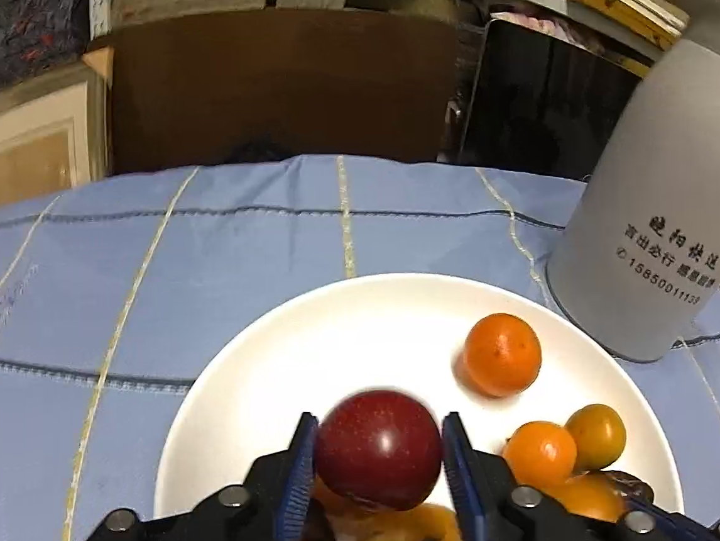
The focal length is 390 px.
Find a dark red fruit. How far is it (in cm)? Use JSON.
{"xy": [379, 456], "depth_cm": 9.6}
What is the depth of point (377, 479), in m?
0.10
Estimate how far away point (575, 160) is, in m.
0.95
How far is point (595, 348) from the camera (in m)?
0.21
